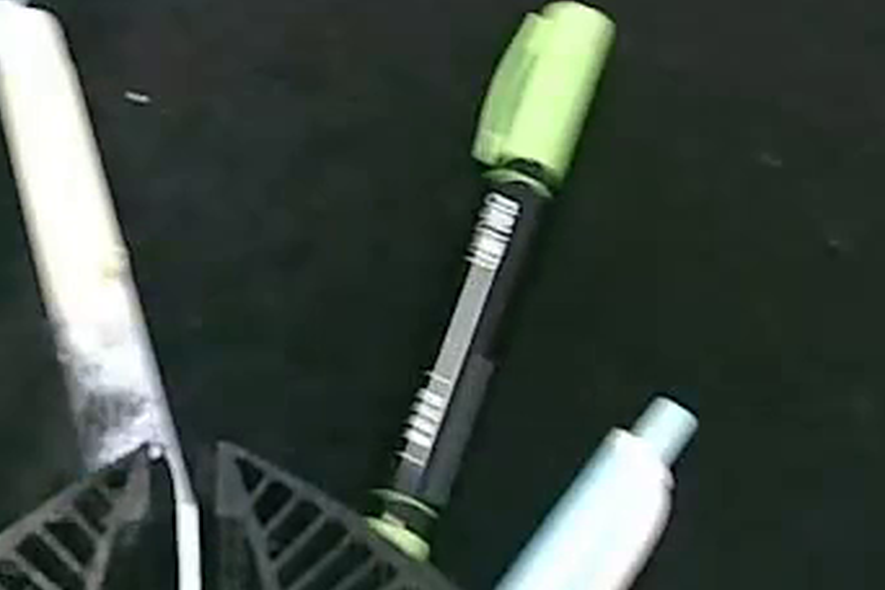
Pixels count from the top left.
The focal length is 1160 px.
**Question:** Do you know how wide the green cap located at x=534, y=109 is, in centimetres? Digits only.
**Answer:** 1.8

